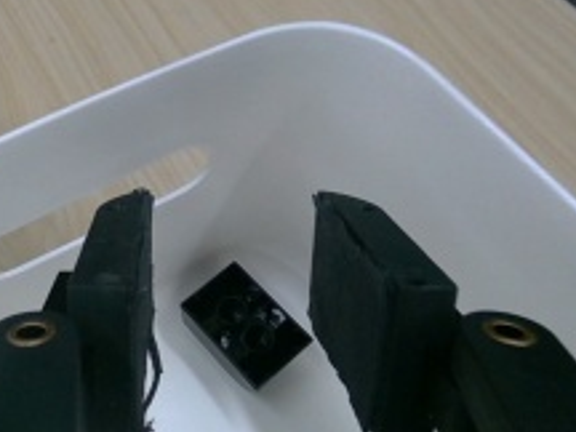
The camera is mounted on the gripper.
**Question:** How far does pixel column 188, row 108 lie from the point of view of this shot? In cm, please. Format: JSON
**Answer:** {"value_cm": 15.8}

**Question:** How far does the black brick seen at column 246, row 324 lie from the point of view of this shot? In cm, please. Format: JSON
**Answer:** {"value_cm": 23.7}

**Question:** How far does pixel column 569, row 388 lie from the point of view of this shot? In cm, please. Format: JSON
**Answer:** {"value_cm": 6.6}

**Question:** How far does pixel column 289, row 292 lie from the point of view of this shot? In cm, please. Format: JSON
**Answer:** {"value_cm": 25.9}

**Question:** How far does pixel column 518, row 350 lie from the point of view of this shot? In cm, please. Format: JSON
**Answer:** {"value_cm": 7.2}

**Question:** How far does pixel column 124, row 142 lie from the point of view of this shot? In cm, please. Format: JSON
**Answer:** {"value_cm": 15.3}

